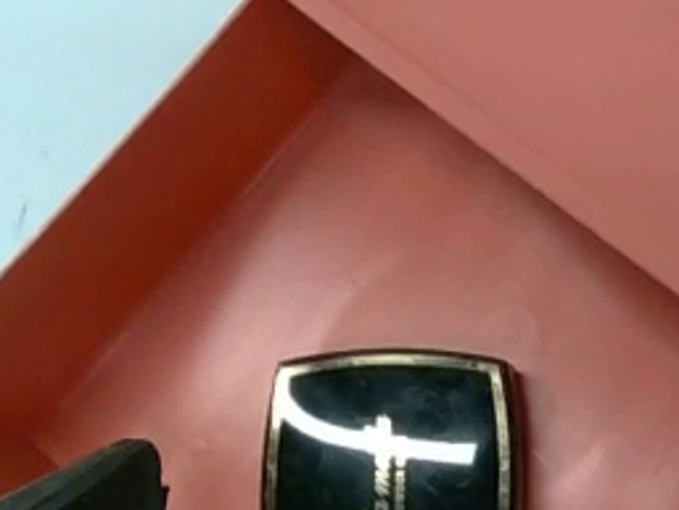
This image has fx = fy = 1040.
The camera sees the spot at pixel (418, 416) at a depth of 260 millimeters.
The depth of the spot at pixel (14, 262) is 260 millimeters.
Seen from the camera, the spot at pixel (537, 344) lies at a depth of 272 millimeters.
The camera is separated from the spot at pixel (122, 315) by 304 millimeters.
